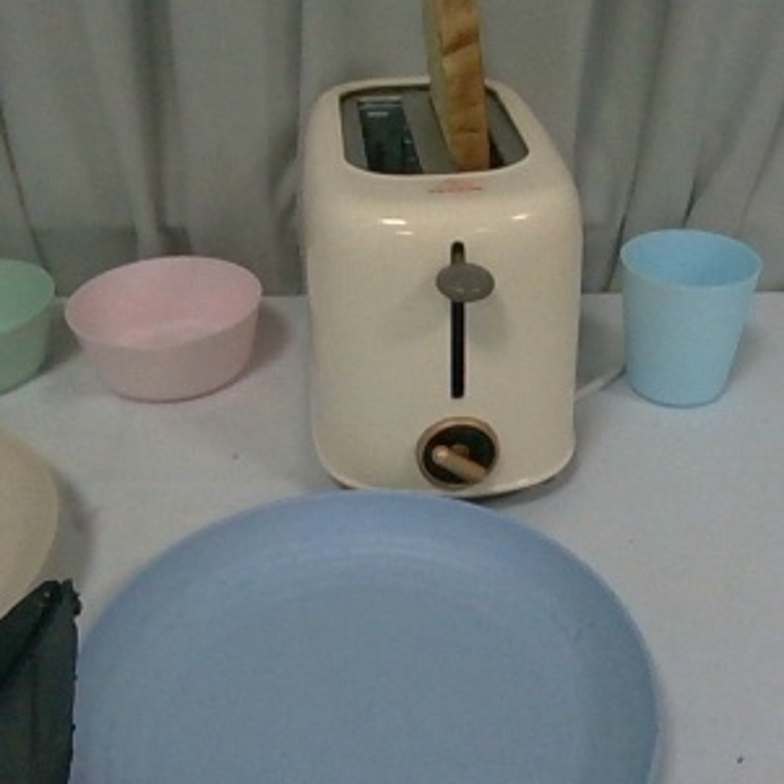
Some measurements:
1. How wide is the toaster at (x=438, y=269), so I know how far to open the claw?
roughly 5.0 inches
